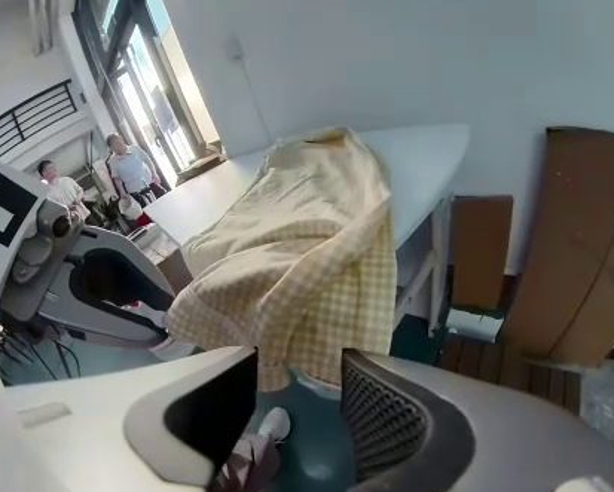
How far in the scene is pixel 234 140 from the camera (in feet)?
3.84

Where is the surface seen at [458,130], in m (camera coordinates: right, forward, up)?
(0.337, 0.411, 0.253)

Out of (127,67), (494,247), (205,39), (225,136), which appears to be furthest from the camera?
(127,67)

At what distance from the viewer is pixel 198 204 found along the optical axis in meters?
0.51

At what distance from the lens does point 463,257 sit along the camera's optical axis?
77.8 centimetres

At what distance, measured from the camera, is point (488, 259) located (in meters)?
0.72

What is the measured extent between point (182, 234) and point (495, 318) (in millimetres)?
1189

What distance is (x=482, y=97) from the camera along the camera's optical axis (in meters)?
0.48

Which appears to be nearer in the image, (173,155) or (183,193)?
(183,193)

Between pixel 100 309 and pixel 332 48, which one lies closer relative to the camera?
pixel 100 309

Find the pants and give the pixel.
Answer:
(299, 241)

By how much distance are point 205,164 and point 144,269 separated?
1.22 m

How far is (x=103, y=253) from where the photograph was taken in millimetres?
157

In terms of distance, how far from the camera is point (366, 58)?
58.1cm

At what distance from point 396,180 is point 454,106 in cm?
55.3

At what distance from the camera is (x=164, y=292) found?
177mm

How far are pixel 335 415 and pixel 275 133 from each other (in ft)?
3.92

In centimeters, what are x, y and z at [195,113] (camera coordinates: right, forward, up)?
(-101.6, 173.9, 121.7)
